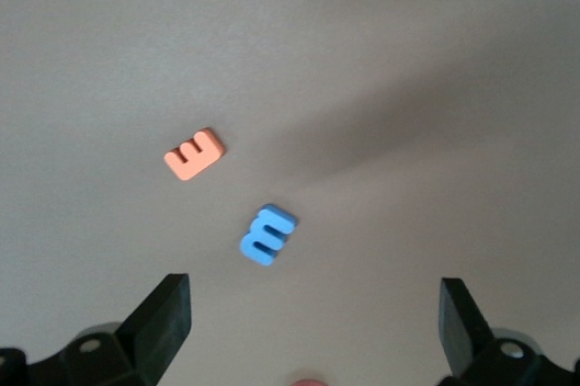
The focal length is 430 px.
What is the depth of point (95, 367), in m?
0.101
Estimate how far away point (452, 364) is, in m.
0.135
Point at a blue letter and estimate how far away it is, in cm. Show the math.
Position in the image: (269, 234)
Opposite edges: (252, 259), (282, 210)
Size in pixels = √((282 − 252)² + (259 − 210)²) = 57 px
True size ≈ 3.9 cm
Distance = focal length × true size / size in pixels = 430 × 3.9 / 57 = 29.4 cm
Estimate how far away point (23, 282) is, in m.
0.291
